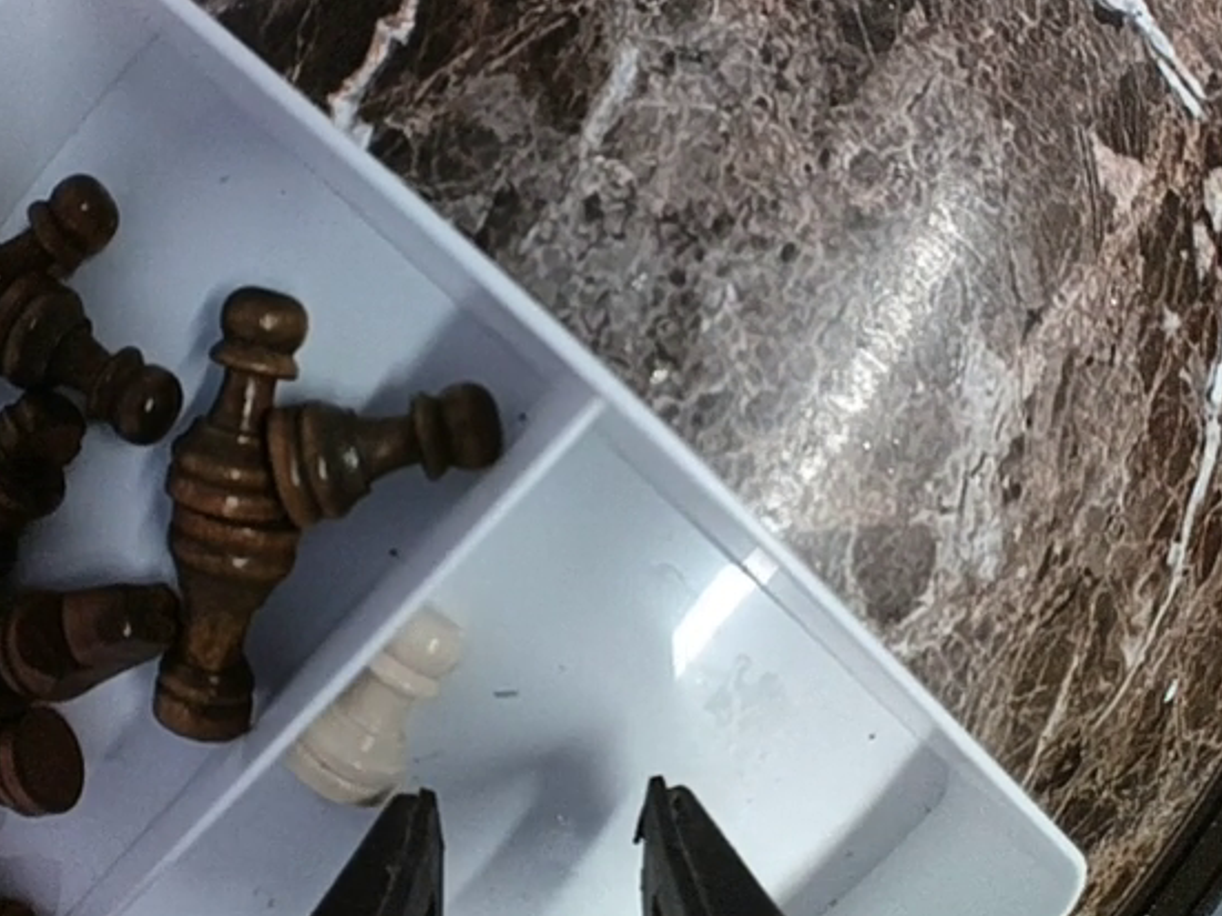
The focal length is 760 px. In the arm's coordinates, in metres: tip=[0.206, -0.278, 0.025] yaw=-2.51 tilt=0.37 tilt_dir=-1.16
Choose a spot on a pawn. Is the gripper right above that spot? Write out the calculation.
Pawn: at (353, 755)
Going straight down, the gripper lands at: (535, 779)
Gap right in the image ≈ -0.025 m
Gap up in the image ≈ 0.011 m
Image right, in the arm's axes = (cos(yaw), sin(yaw)) = (cos(-2.51), sin(-2.51)) = (-0.807, -0.590)
Image up, in the arm's axes = (-sin(yaw), cos(yaw)) = (0.590, -0.807)
Move = gap right × image right + gap up × image up = -0.025 × (-0.807, -0.590) + 0.011 × (0.590, -0.807) = (0.027, 0.006) m
Goal = tip + move = (0.206, -0.278) + (0.027, 0.006) = (0.233, -0.272) m
Length of the move = √(0.027² + 0.006²) = 0.028 m
Lined up (within 0.02 m)? 0.028 ≥ 0.02, so no
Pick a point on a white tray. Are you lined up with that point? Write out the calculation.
White tray: at (655, 639)
Going straight down, the gripper lands at: (535, 779)
Gap right in the image ≈ 0.017 m
Gap up in the image ≈ 0.022 m
Image right, in the arm's axes = (cos(yaw), sin(yaw)) = (cos(-2.51), sin(-2.51)) = (-0.807, -0.590)
Image up, in the arm's axes = (-sin(yaw), cos(yaw)) = (0.590, -0.807)
Move = gap right × image right + gap up × image up = 0.017 × (-0.807, -0.590) + 0.022 × (0.590, -0.807) = (-0.001, -0.028) m
Goal = tip + move = (0.206, -0.278) + (-0.001, -0.028) = (0.205, -0.306) m
Length of the move = √((-0.001)² + (-0.028)²) = 0.028 m
Lined up (within 0.02 m)? 0.028 ≥ 0.02, so no
